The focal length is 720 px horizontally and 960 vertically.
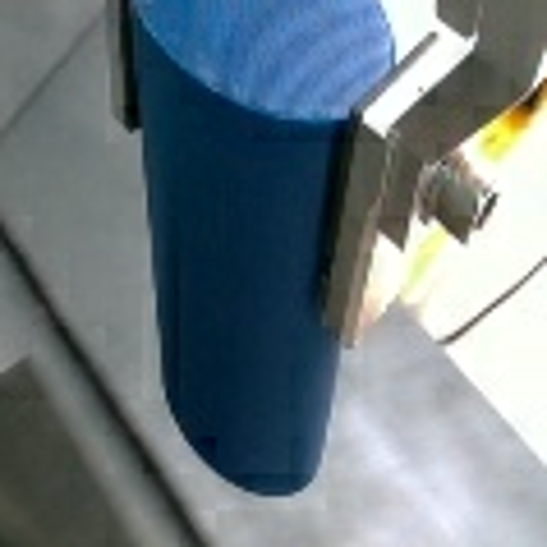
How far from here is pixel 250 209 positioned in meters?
0.12

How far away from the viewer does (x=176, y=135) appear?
120mm

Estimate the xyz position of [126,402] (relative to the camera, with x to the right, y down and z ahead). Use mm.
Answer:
(-83, 54, 396)

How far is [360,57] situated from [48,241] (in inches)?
14.38

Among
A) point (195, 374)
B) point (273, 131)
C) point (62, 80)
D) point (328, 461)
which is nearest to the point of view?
point (273, 131)

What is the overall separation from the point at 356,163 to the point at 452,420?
1.151ft

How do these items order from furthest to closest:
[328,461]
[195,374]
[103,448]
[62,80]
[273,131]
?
[62,80], [328,461], [103,448], [195,374], [273,131]

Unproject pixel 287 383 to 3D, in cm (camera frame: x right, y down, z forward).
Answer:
(0.3, 1.7, 14.7)

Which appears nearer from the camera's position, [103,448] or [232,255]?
[232,255]

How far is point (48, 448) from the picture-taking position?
250mm

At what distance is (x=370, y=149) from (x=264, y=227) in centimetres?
2.3

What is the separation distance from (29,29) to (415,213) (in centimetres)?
47.3

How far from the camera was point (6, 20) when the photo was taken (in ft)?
1.64

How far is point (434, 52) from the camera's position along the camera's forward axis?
10.9cm

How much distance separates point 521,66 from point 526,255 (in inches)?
18.90

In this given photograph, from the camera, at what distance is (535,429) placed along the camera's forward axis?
52.6 cm

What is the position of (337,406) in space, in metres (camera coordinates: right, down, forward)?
(0.037, 0.059, 0.424)

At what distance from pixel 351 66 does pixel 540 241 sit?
470 mm

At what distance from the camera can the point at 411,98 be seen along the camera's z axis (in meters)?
0.11

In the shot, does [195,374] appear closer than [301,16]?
No

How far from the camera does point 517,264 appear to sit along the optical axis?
55.6 centimetres

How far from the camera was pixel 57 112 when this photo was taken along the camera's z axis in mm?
517

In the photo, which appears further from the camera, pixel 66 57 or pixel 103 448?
pixel 66 57
